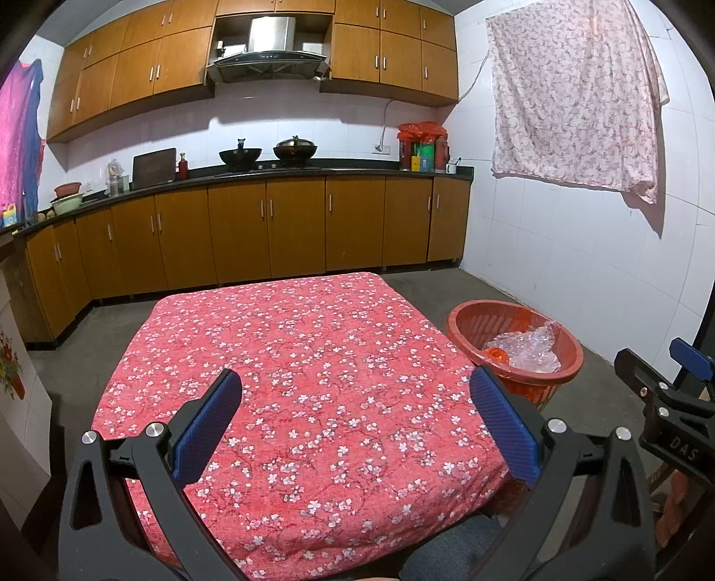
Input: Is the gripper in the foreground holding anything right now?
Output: No, the gripper's jaws are apart and holding nothing.
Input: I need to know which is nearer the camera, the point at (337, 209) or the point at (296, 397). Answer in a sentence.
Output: That's the point at (296, 397).
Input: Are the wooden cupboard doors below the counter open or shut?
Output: The wooden cupboard doors below the counter are shut.
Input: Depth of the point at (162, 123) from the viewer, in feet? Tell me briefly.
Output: Estimated at 4.9 ft.
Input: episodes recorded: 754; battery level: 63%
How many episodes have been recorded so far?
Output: So far, 754 episodes have been recorded.
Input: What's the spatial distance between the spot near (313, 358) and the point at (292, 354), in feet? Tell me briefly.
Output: Around 0.1 ft, point to point.
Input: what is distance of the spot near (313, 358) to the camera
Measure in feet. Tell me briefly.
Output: Close to 1.2 ft.
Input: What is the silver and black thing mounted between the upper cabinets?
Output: A range hood.
